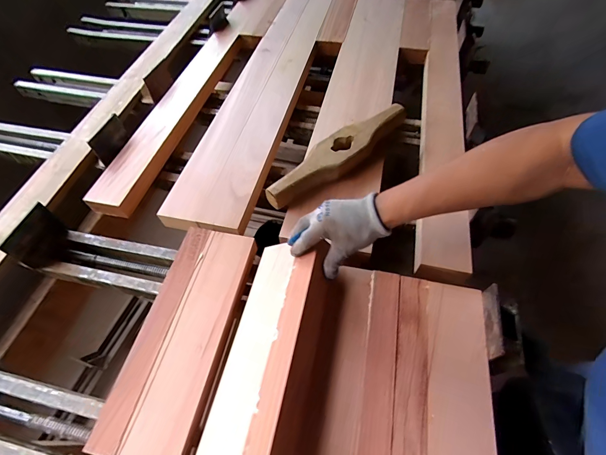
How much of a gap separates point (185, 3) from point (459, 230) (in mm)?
1263

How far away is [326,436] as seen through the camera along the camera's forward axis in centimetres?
49.9

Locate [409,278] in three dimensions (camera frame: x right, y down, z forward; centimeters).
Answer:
(19.0, 9.0, 55.9)

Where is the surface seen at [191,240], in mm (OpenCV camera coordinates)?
(-216, 26, 616)

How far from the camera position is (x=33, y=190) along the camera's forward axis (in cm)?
72.2

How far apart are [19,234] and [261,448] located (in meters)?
0.584

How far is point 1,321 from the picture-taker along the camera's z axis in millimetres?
620

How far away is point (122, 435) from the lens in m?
0.444

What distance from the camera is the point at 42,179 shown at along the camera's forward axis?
0.738 metres

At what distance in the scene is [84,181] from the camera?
30.53 inches

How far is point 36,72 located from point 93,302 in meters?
0.838

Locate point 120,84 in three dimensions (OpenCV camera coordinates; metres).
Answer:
(-0.546, -0.428, 0.945)

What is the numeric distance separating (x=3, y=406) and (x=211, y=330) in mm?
355

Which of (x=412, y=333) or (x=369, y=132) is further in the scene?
(x=369, y=132)

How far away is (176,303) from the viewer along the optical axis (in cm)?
54.3

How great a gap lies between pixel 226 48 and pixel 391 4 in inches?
21.46

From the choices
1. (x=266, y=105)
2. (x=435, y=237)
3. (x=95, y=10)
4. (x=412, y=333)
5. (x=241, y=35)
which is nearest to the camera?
(x=412, y=333)

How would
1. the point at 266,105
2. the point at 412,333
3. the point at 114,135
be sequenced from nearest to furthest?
the point at 412,333
the point at 114,135
the point at 266,105

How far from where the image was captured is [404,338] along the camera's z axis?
507mm

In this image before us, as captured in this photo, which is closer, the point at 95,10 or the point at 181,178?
the point at 181,178

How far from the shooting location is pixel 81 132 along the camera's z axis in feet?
2.730

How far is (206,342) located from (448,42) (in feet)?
3.620
